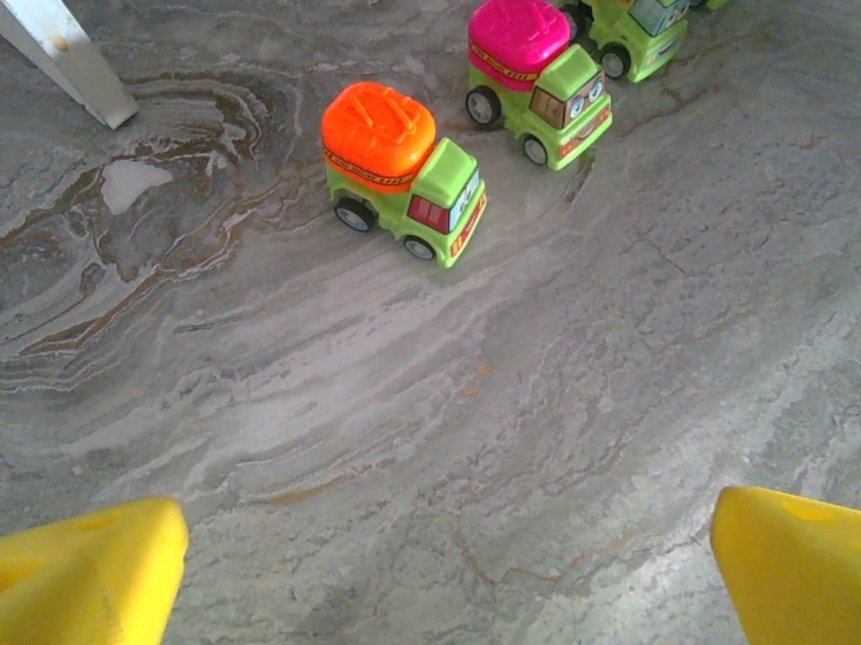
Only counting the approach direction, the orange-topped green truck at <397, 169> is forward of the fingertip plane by 7.5 cm.
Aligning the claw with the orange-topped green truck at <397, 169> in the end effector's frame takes 1.3 cm to the left and 4.8 cm up.
